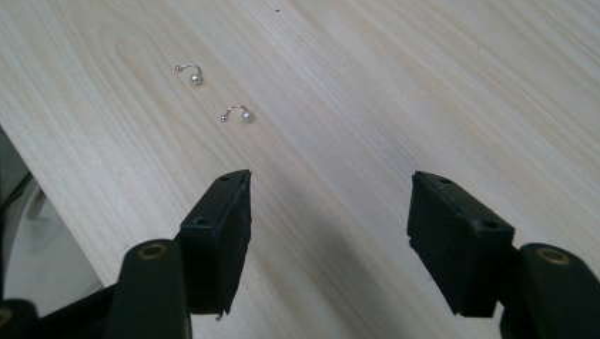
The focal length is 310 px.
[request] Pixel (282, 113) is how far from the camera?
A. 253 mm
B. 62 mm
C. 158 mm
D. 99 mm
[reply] C
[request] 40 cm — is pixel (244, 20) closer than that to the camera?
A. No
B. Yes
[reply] B
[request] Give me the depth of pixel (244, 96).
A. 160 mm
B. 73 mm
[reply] A
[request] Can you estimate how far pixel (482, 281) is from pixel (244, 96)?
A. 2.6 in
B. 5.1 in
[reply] B
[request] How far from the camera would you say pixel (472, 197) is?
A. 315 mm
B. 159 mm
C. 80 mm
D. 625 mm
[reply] C
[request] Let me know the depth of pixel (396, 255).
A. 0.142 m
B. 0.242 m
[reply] A
